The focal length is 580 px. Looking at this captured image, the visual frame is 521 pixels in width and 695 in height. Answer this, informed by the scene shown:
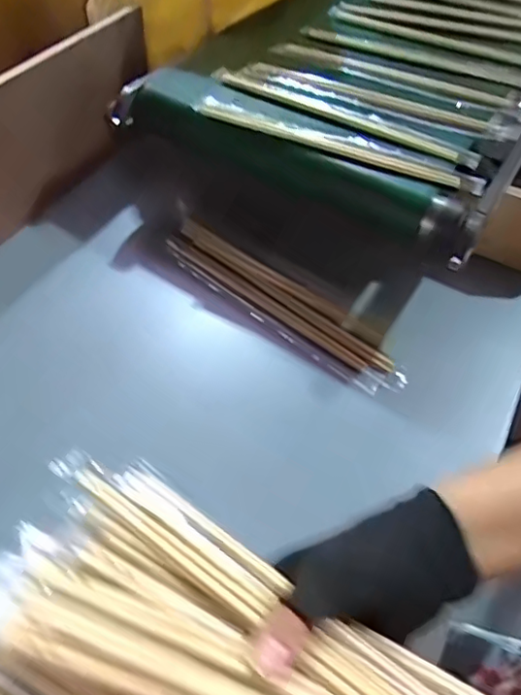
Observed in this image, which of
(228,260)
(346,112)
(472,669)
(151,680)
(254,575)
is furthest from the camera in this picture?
(228,260)

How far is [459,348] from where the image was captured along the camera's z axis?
0.641 m

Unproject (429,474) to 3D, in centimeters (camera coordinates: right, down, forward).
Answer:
(14.3, 10.6, 49.3)

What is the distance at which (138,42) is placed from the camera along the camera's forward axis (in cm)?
59.8

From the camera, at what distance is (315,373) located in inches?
20.07

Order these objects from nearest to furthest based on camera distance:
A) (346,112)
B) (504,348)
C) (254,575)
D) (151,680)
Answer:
1. (151,680)
2. (254,575)
3. (346,112)
4. (504,348)

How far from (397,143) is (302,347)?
0.647 feet

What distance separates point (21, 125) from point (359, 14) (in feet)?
1.328

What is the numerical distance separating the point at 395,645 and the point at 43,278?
0.431 metres

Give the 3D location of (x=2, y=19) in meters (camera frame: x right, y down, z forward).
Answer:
(-0.357, -0.454, 0.796)

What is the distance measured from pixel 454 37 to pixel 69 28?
52.1 centimetres

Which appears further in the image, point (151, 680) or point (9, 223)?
point (9, 223)

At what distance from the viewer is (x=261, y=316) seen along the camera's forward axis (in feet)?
1.757

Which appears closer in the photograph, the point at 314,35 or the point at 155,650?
the point at 155,650

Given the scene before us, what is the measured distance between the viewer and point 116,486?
0.348 metres

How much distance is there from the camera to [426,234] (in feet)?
1.543

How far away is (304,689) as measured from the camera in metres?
0.280

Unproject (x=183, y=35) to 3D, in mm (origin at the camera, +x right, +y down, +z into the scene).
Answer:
(-86, -350, 635)

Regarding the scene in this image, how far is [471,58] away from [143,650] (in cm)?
61.2

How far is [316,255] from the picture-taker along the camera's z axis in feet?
1.996

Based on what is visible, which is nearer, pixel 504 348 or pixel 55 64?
pixel 55 64

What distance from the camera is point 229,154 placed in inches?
20.86

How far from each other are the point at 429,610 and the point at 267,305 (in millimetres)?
300
